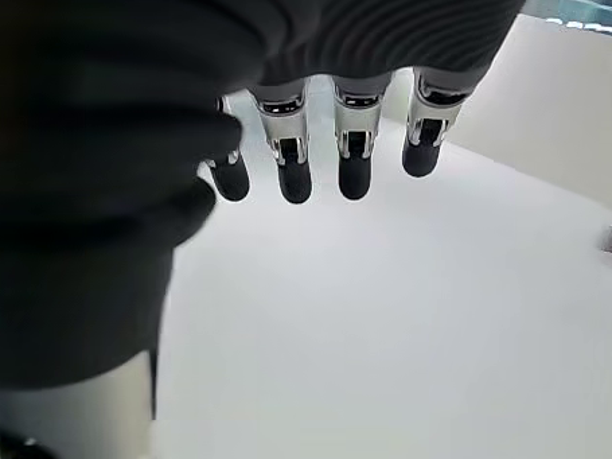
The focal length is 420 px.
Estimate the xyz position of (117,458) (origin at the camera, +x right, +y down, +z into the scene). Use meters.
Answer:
(-0.030, 0.036, 0.067)

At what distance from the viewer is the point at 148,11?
0.046 m

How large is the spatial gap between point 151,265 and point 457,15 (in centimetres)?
6.6

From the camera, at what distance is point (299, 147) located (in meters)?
0.172

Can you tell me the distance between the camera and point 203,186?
6.9 centimetres

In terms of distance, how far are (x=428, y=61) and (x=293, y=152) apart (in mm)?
90

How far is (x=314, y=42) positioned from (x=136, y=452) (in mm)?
78

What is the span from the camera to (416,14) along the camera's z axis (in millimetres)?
73

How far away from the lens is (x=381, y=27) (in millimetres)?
77

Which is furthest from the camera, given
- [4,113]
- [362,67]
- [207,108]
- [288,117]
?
[288,117]

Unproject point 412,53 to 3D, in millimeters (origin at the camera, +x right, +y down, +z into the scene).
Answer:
(21, -35, 86)

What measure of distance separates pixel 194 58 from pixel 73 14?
0.053 feet

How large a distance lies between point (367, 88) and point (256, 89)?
0.114 ft

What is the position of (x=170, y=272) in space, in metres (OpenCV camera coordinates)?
(-0.023, 0.007, 0.074)

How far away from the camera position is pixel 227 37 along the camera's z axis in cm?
6.4

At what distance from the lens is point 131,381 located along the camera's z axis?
0.065 meters

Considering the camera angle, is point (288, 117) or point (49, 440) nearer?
point (49, 440)

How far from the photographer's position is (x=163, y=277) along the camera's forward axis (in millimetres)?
71

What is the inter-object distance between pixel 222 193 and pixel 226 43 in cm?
13.1

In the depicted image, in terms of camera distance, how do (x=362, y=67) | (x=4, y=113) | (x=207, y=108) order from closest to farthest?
(x=4, y=113) < (x=207, y=108) < (x=362, y=67)

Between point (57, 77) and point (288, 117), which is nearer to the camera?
point (57, 77)

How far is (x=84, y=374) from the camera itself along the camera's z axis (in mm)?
57

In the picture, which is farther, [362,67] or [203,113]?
[362,67]
